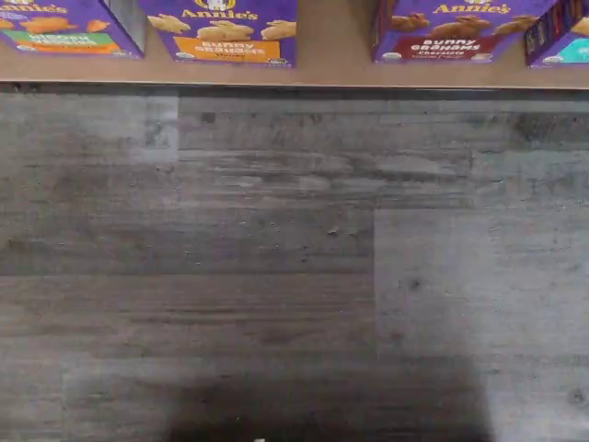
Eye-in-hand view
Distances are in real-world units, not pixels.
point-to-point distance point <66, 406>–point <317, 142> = 450 millimeters.
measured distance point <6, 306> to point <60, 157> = 195 millimeters.
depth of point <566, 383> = 701 millimeters.
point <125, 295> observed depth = 692 millimeters.
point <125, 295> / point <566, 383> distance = 562 millimeters.
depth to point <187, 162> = 701 millimeters.
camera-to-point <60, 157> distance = 698 millimeters.
